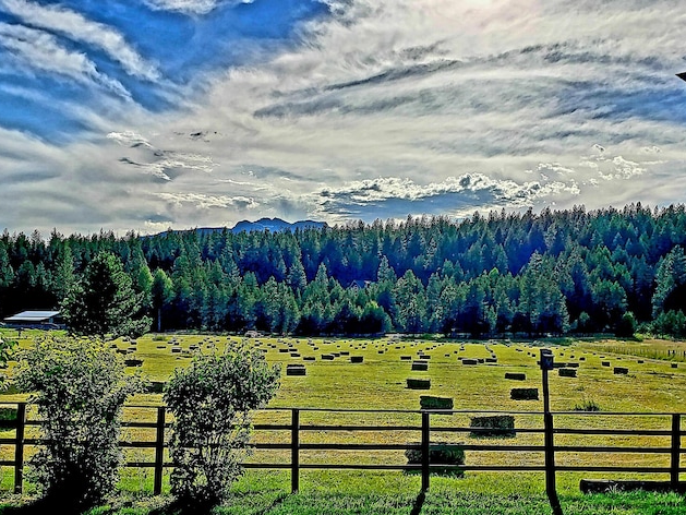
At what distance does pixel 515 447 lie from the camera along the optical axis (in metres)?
11.5

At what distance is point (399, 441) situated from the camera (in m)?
18.9

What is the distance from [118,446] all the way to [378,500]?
456 centimetres

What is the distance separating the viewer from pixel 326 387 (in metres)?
32.2

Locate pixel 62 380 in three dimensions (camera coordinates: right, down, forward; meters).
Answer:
(-4.63, 2.03, 10.34)

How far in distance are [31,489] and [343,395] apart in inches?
746

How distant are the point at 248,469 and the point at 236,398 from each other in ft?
14.7

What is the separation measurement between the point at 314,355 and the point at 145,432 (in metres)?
38.7

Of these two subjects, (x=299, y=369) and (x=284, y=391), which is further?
(x=299, y=369)

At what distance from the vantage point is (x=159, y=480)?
11127mm

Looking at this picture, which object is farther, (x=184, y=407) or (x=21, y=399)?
(x=21, y=399)

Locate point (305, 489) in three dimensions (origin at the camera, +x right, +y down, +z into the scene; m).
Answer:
(-0.69, 4.33, 11.70)

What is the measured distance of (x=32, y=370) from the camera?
1038cm

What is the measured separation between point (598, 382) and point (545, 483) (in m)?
27.9

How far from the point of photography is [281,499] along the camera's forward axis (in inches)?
418

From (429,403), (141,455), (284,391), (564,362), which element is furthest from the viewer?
(564,362)

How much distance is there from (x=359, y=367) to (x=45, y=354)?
35.9m

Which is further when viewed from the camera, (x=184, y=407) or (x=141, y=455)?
(x=141, y=455)

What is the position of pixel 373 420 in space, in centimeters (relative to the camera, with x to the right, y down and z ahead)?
(111, 590, 2265)

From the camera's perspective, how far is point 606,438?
20.1 m

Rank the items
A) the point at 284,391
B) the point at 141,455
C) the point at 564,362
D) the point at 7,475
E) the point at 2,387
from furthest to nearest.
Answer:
the point at 564,362 → the point at 284,391 → the point at 141,455 → the point at 7,475 → the point at 2,387

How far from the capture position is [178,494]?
404 inches

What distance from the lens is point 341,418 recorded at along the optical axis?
2305 cm
